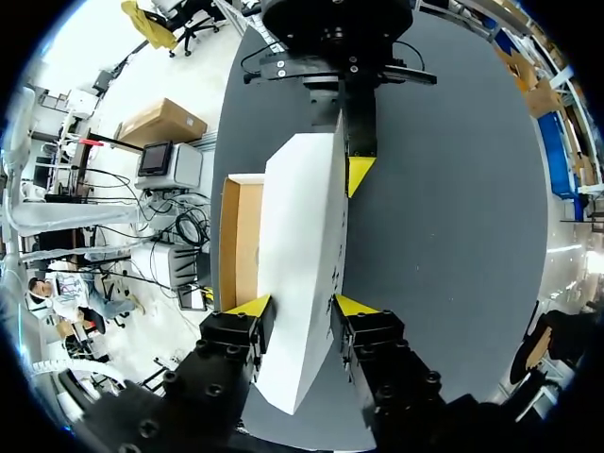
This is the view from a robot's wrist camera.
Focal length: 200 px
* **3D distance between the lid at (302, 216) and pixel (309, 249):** 18 mm
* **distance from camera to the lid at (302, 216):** 103 mm
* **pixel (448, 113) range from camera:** 220 mm
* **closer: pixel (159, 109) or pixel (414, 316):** Pixel (414, 316)
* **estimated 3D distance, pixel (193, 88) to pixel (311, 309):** 1858 mm
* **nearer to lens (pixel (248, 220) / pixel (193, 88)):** Pixel (248, 220)
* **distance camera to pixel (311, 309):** 107 mm
